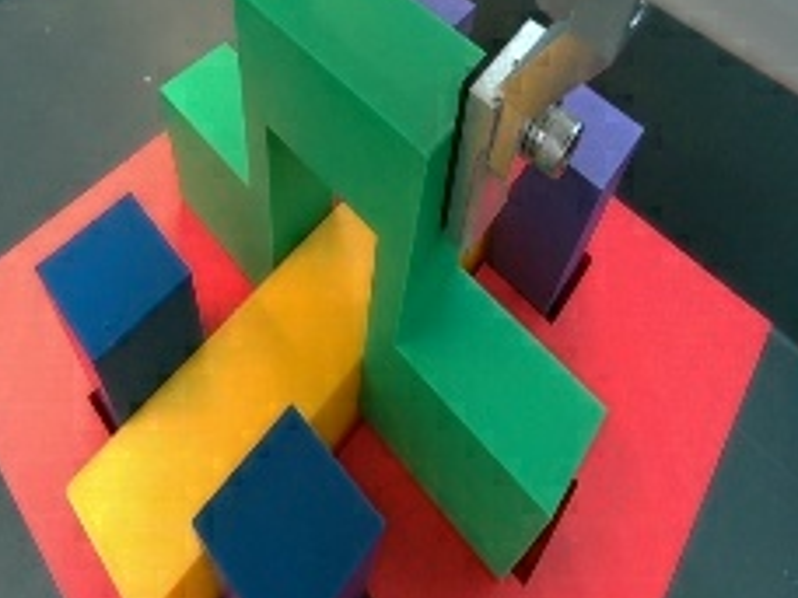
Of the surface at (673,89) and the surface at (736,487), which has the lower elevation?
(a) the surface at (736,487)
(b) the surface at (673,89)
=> (a) the surface at (736,487)
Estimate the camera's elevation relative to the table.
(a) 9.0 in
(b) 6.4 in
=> (a) 9.0 in
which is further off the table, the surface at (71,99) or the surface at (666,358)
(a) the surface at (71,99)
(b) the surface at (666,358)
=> (b) the surface at (666,358)
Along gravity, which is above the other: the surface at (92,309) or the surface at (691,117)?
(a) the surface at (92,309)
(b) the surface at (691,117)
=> (a) the surface at (92,309)
